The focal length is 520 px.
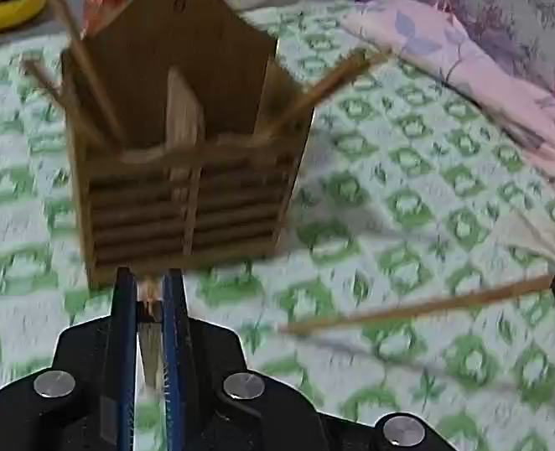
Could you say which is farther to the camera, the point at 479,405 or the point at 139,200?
the point at 479,405

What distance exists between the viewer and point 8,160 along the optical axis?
1.322 feet

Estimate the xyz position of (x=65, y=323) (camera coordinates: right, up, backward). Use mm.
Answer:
(-135, -68, -315)

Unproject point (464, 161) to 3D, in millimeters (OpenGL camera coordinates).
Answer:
(204, 62, -531)

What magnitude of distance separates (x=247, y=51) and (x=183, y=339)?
266 millimetres

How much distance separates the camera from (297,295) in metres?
0.374

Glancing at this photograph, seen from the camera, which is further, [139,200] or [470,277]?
[470,277]

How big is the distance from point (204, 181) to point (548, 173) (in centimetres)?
44.8

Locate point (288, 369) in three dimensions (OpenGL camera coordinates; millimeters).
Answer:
(10, -94, -331)

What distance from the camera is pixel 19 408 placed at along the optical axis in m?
0.070

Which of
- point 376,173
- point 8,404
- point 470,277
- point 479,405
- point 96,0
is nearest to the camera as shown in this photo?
point 8,404

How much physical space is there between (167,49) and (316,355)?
0.221 metres

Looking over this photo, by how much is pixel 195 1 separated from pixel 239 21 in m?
0.034

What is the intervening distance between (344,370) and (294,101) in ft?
0.582

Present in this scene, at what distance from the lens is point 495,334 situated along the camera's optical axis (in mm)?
380

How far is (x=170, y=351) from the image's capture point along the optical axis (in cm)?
9.7

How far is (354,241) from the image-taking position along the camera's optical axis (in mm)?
421

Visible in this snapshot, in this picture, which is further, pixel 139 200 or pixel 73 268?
pixel 73 268

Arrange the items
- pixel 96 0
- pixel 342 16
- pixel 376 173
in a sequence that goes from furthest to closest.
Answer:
pixel 342 16 → pixel 376 173 → pixel 96 0

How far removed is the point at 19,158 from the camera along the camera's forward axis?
0.408m

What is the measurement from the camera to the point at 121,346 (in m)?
0.092

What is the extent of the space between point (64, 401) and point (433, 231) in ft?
1.354

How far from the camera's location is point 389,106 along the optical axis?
0.579 metres
